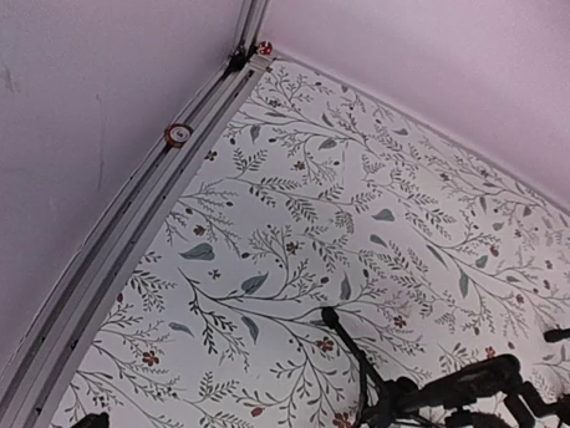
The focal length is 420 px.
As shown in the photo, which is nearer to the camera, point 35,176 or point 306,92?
point 35,176

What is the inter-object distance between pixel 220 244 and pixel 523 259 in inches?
16.59

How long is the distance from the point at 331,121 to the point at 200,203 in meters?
0.230

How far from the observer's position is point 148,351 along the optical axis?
34.0 centimetres

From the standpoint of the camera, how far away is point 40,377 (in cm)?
30.9

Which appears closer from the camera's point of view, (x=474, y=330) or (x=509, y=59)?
(x=474, y=330)

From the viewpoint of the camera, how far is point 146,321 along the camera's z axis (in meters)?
0.354

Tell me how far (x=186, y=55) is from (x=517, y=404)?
0.475 metres

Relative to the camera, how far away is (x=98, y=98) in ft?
1.079

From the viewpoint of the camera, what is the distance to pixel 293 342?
15.07 inches

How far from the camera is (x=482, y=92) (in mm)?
580

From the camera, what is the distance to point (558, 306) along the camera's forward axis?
0.511 meters

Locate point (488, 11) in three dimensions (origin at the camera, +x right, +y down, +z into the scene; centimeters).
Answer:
(27.4, -27.6, 48.6)

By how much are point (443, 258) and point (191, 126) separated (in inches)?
14.15

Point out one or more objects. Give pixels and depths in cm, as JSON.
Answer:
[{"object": "small tripod holder", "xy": [392, 402], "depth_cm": 29.4}]

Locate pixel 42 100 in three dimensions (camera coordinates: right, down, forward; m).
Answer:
(-0.164, -0.078, 0.250)

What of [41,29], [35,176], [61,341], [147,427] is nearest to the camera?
[41,29]

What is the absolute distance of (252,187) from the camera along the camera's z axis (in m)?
0.468
